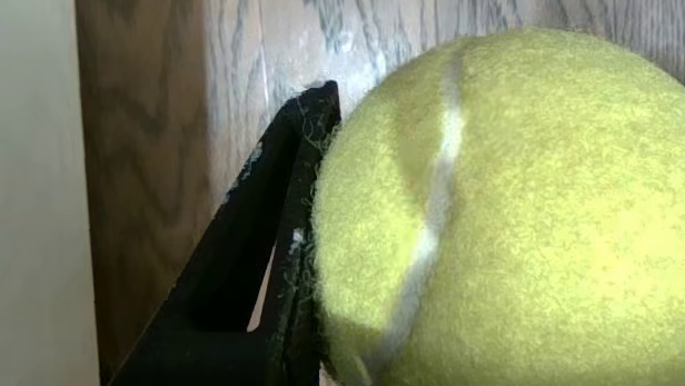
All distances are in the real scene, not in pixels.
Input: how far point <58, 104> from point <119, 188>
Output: roughly 162mm
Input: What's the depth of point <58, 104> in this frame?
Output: Around 423mm.
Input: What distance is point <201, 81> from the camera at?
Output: About 551mm from the camera.
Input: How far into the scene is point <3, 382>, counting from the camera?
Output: 380mm.
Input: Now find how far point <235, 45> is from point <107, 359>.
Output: Roughly 266mm in a straight line.
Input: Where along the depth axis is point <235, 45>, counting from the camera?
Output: Roughly 541mm from the viewpoint.
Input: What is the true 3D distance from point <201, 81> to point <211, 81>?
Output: Roughly 7mm in a straight line.
